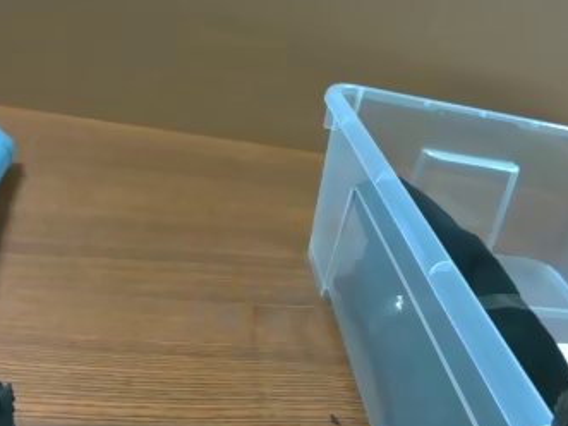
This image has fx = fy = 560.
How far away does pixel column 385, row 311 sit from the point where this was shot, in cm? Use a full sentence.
Pixel column 385, row 311 has a depth from the camera of 30.2 cm.

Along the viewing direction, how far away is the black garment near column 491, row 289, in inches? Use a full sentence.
From the viewpoint of this photo, the black garment near column 491, row 289 is 13.0 in away.

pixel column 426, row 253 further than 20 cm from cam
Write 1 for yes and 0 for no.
1

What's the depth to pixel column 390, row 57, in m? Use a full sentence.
Relative to the camera, pixel column 390, row 57 sits at a depth of 0.582 m.

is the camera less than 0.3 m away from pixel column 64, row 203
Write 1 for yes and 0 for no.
0

